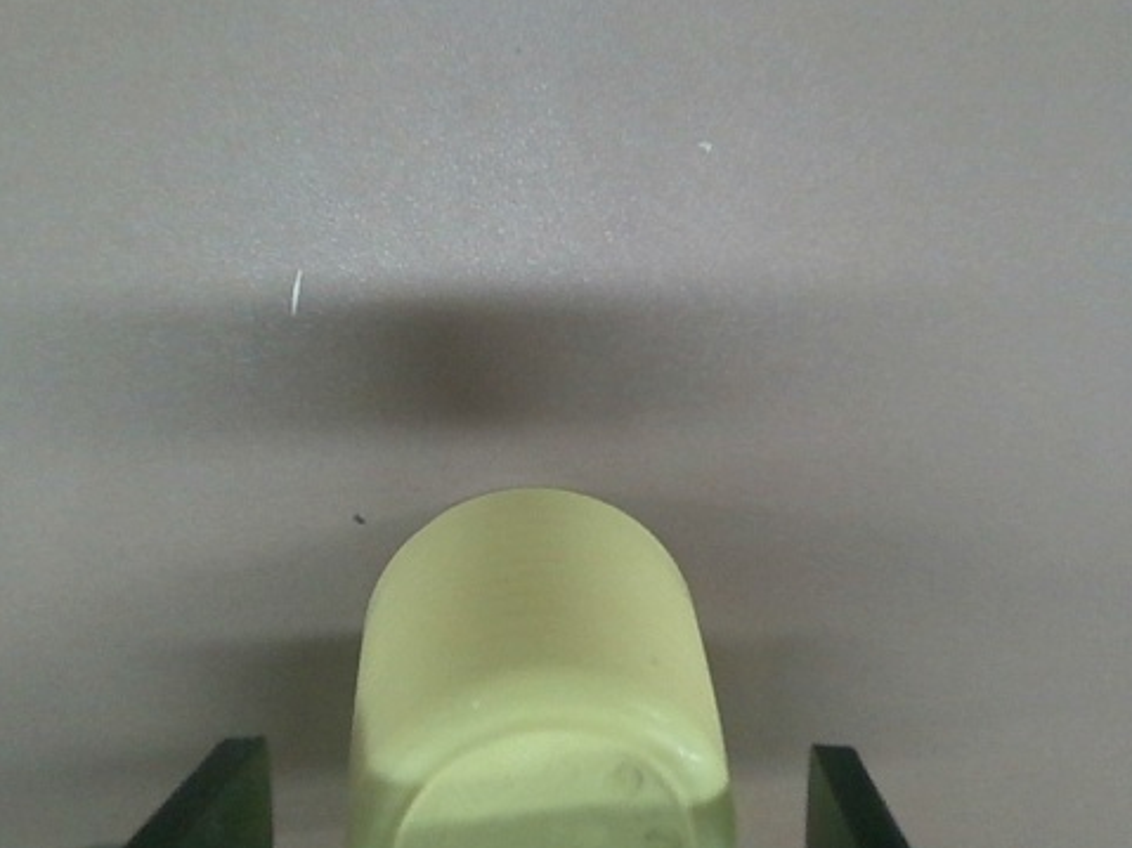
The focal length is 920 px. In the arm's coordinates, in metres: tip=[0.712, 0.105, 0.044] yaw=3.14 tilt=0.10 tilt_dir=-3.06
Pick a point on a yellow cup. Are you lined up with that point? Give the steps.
Yellow cup: pixel (547, 775)
Where the gripper would land: (548, 766)
Offset right in the picture ≈ -0.001 m
Offset up in the picture ≈ 0.017 m
Picture right, in the arm's axes = (cos(yaw), sin(yaw)) = (cos(3.14), sin(3.14)) = (-1.000, 0.002)
Picture up, in the arm's axes = (-sin(yaw), cos(yaw)) = (-0.002, -1.000)
Move = offset right * picture right + offset up * picture up = -0.001 * (-1.000, 0.002) + 0.017 * (-0.002, -1.000) = (0.001, -0.017) m
Goal = tip + move = (0.712, 0.105) + (0.001, -0.017) = (0.713, 0.088) m
Distance to move = sqrt(0.001^2 + (-0.017)^2) = 0.017 m
Lined up (within 0.02 m)? 0.017 < 0.02, so yes
